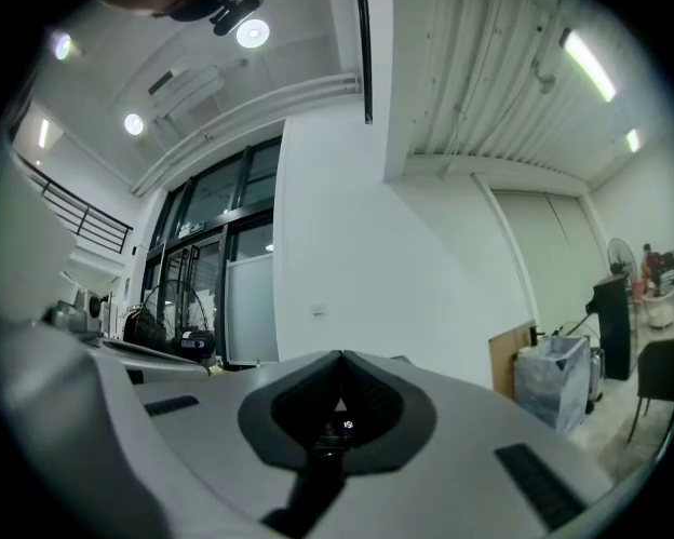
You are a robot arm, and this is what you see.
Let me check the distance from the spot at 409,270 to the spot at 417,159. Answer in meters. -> roughly 1.230 m
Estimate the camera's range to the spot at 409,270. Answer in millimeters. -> It's roughly 1244 mm from the lens.
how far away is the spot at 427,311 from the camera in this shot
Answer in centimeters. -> The depth is 113.4 cm.
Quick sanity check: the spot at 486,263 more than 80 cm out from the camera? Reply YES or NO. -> YES.
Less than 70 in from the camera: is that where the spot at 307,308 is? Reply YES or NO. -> YES.
